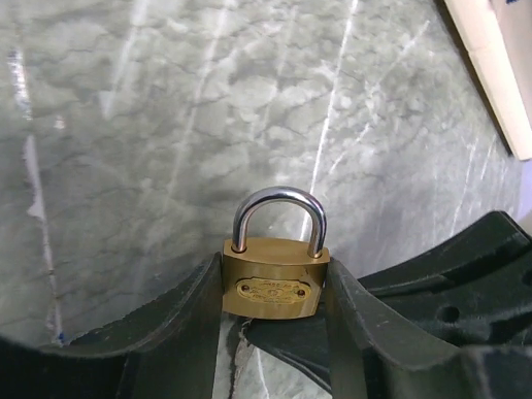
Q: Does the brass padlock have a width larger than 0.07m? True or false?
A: False
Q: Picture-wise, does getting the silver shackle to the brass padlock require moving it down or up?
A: Down
